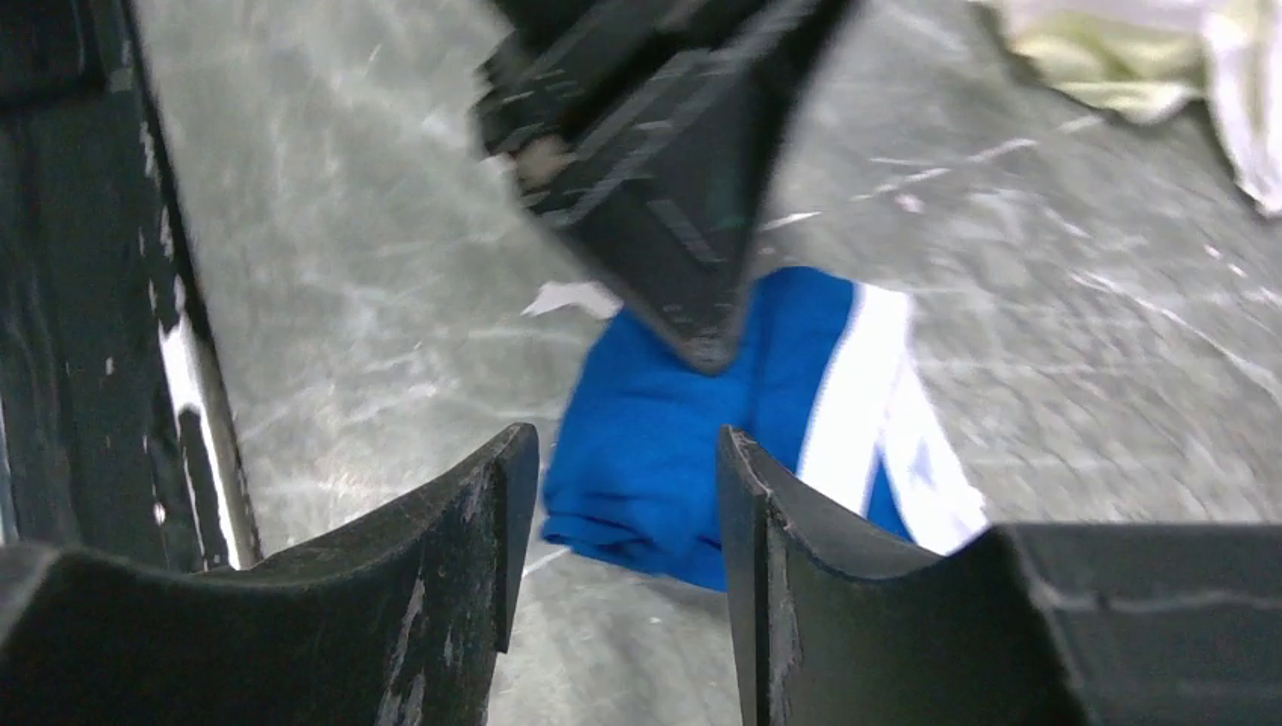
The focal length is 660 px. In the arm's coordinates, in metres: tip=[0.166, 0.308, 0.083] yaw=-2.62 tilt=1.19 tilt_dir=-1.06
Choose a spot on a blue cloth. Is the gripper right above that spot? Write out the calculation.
Blue cloth: pixel (629, 484)
Spot straight below the gripper: (629, 468)
Gap right in the picture ≈ 0.000 m
Gap up in the picture ≈ -0.004 m
Picture right, in the arm's axes = (cos(yaw), sin(yaw)) = (cos(-2.62), sin(-2.62)) = (-0.867, -0.498)
Picture up, in the arm's axes = (-sin(yaw), cos(yaw)) = (0.498, -0.867)
Move = gap right × picture right + gap up × picture up = 0.000 × (-0.867, -0.498) + (-0.004) × (0.498, -0.867) = (-0.002, 0.003) m
Target = tip + move = (0.166, 0.308) + (-0.002, 0.003) = (0.164, 0.311) m
Distance to move = √((-0.002)² + 0.003²) = 0.004 m
Lined up (within 0.02 m)? 0.004 < 0.02, so yes
